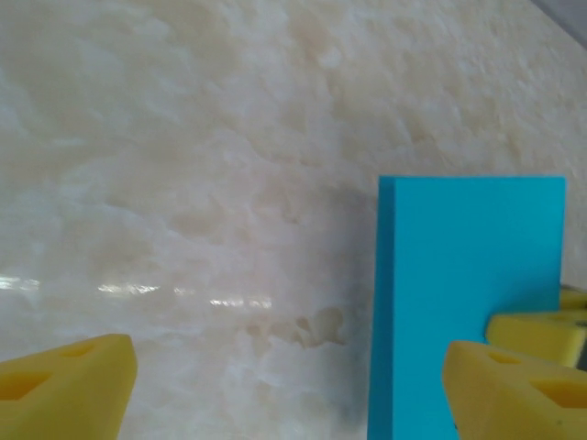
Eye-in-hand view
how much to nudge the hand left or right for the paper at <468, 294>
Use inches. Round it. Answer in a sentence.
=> The TCP must translate sideways to align with the paper at <468, 294>, by 4 inches right.
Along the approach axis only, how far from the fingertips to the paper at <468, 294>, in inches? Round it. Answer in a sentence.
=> Projected onto the approach axis, the distance from the fingertips to the paper at <468, 294> comes to 3 inches.
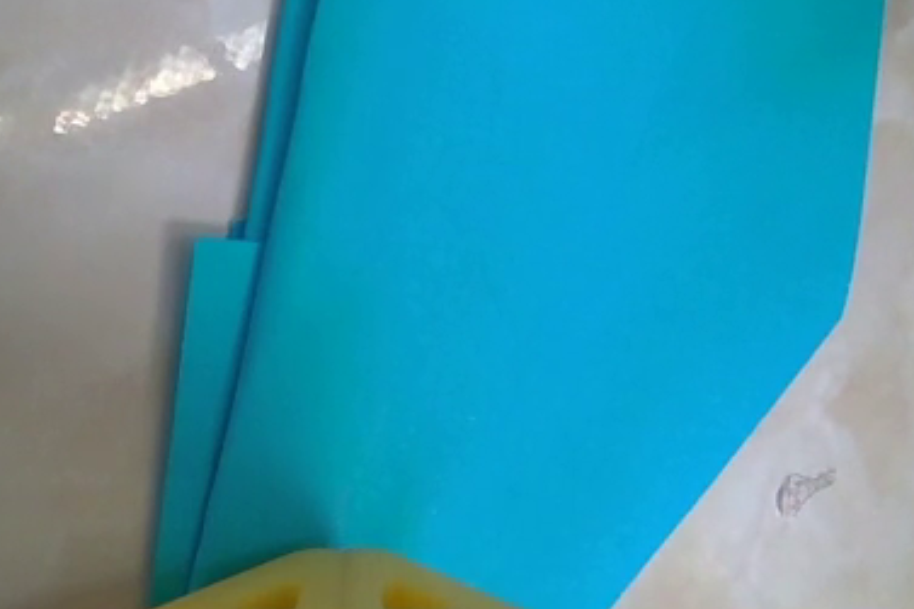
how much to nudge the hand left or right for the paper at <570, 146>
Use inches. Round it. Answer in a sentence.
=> The TCP must translate sideways to align with the paper at <570, 146>, by 1 inch right.
